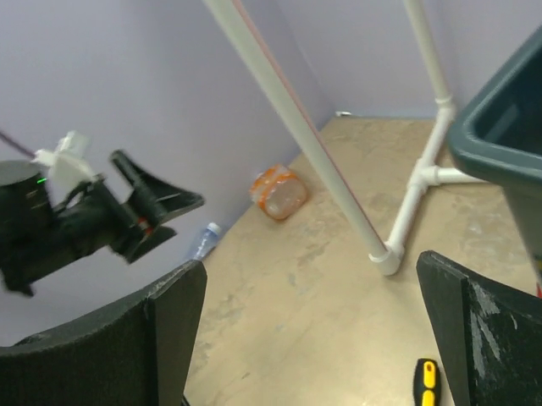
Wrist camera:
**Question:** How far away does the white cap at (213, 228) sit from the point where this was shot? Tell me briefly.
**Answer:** Around 89.0 cm.

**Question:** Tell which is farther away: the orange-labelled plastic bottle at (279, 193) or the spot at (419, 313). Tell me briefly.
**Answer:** The orange-labelled plastic bottle at (279, 193), by depth.

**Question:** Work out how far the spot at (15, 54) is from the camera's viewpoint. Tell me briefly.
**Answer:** Its depth is about 65.9 cm.

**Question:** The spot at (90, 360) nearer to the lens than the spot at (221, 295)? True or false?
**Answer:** true

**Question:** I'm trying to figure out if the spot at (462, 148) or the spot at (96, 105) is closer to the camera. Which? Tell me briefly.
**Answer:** It's the spot at (462, 148).

